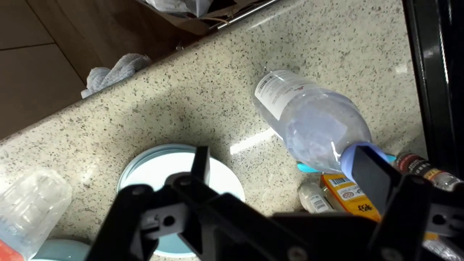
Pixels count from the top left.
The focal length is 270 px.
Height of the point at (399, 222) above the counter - 35.3 centimeters
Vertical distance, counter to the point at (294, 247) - 35.8 centimeters
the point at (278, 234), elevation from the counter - 35.3 centimeters
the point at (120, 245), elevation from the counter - 34.4 centimeters
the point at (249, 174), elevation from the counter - 0.0 centimeters
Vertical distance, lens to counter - 41.1 centimeters
